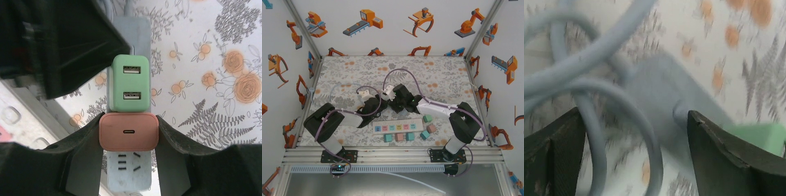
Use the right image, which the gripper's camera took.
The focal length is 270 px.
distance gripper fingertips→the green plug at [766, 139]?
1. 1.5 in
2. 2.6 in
2. 2.6 in
